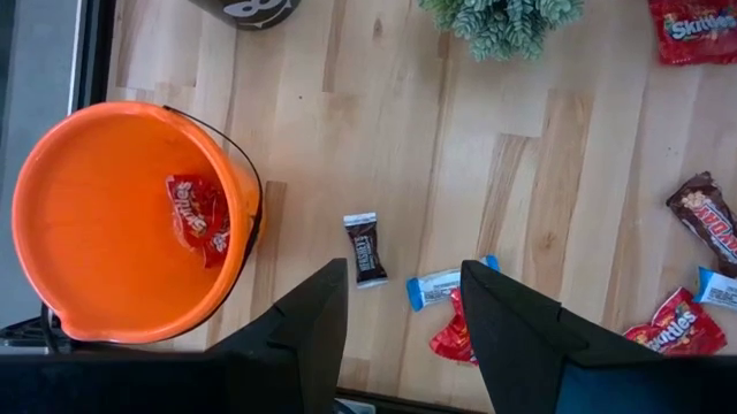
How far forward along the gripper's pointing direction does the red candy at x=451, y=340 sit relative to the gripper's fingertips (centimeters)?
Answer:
19.5 cm
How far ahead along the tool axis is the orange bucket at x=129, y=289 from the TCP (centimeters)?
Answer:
16.3 cm
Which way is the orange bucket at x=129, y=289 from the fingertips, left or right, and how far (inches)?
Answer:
8.2 in to the left
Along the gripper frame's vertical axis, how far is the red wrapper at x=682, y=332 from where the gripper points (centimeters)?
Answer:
16.9 cm down
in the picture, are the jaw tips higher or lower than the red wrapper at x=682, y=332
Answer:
higher
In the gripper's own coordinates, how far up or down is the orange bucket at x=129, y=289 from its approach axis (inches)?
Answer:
4.2 in down
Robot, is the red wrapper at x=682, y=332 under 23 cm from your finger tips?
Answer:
no
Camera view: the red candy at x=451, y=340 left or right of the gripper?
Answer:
right
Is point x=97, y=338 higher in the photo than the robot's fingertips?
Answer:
no
